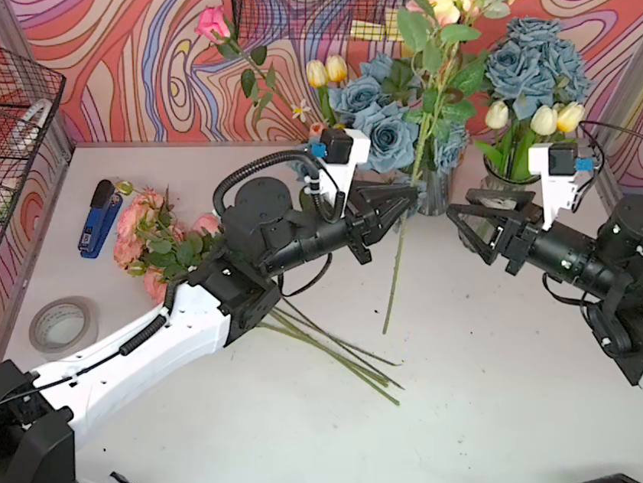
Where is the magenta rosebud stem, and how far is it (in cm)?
(212, 21), 83.4 cm
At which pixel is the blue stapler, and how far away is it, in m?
(105, 203), 1.082 m
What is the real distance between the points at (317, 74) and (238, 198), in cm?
41.5
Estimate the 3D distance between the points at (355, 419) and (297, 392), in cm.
9.8
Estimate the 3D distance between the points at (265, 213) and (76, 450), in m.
0.253
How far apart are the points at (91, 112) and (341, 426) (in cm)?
81.4
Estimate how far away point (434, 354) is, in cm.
92.3
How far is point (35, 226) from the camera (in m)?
1.136
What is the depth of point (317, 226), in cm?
61.6
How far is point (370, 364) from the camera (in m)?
0.913
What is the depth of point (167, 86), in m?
1.155
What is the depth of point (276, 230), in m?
0.554
